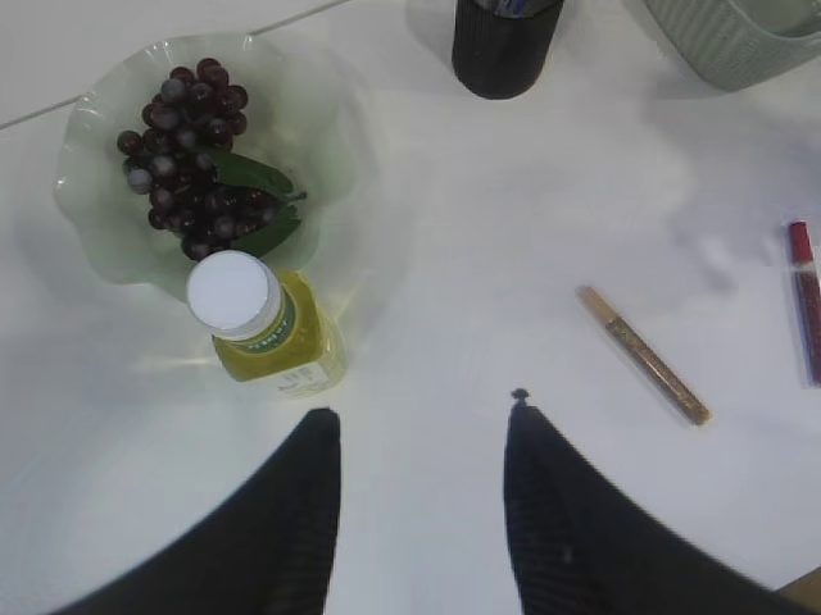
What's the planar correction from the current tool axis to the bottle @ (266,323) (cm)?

7 left, 5 down

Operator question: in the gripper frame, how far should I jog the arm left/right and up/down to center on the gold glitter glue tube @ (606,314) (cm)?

15 right, 12 down

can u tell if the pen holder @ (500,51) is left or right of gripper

right

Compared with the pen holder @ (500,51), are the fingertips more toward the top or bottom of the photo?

bottom

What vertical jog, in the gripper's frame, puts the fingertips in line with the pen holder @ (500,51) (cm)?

7 up

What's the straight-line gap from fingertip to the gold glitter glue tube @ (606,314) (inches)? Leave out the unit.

16

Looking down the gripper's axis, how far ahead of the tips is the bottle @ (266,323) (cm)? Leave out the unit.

18

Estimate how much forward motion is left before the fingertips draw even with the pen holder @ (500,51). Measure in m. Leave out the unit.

0.42

